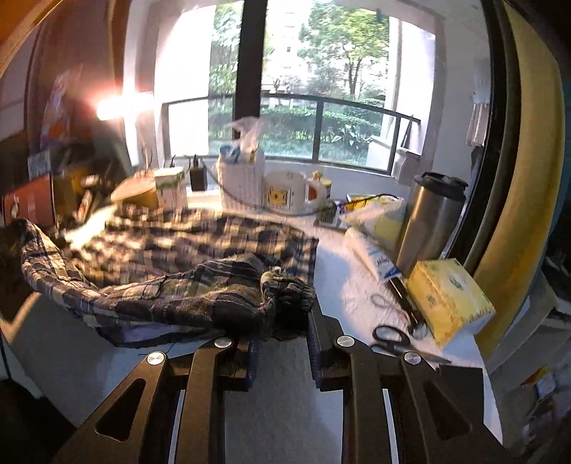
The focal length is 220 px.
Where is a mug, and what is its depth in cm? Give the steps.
Position in the image: (284, 187)
Opposite edges: (264, 192), (326, 192)
Size in pixels = 326 - 264 = 62 px
Real size ~ 14.2 cm
Distance from the camera = focal length * real size / size in pixels = 220 * 14.2 / 62 = 50.4 cm
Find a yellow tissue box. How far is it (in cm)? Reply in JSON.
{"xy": [453, 303], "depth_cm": 20.0}
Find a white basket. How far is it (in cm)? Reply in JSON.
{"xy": [241, 181], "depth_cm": 45.6}
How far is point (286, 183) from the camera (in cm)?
46.2
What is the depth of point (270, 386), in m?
0.18
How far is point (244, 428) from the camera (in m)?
0.14
